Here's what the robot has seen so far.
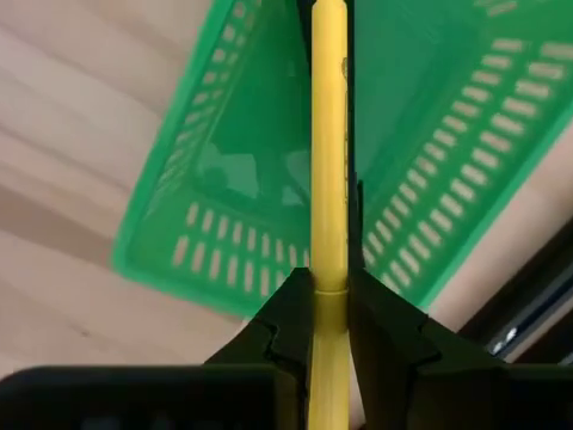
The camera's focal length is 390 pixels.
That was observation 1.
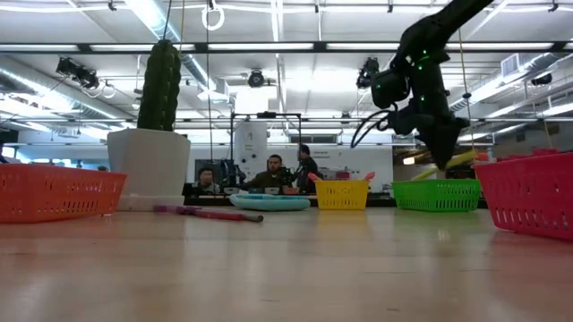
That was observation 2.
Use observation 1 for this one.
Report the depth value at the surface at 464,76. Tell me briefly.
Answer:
Approximately 16.9 cm.
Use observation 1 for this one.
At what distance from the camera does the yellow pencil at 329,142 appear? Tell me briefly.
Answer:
Depth: 9.9 cm.
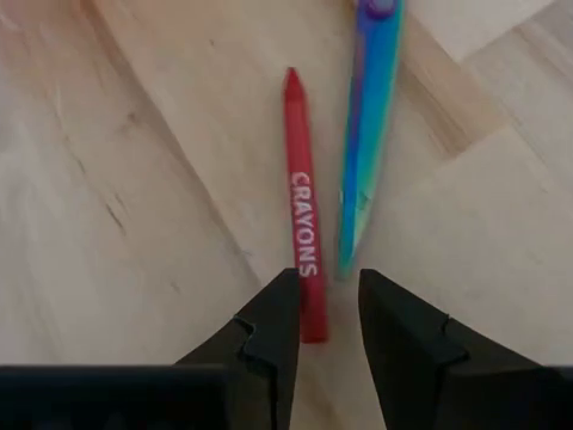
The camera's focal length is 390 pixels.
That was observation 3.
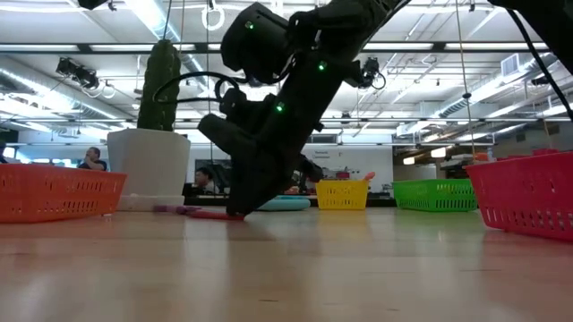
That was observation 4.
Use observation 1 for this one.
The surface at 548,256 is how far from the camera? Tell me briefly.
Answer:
21.2 cm or so.
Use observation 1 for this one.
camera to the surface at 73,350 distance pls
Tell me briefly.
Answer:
The surface at 73,350 sits about 20.8 cm away.
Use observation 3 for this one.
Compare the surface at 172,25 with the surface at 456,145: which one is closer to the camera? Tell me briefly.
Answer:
The surface at 456,145 is nearer the lens.
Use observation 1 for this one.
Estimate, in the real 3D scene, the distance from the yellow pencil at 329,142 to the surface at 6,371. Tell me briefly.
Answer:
Best guess: 22.1 cm.
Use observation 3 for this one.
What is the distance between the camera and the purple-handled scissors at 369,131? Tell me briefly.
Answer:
Around 11.8 cm.
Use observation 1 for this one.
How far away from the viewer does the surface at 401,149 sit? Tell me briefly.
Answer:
Looks like 18.1 cm.
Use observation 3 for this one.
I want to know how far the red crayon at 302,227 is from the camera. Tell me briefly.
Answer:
About 11.7 cm.
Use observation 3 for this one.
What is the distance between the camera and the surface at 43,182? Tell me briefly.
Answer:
The surface at 43,182 sits about 13.8 cm away.
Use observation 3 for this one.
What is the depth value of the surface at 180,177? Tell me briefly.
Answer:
Somewhere near 13.1 cm.
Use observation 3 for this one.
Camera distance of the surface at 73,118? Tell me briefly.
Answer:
Its depth is about 14.3 cm.
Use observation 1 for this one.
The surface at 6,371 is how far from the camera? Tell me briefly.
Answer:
Roughly 20.9 cm.
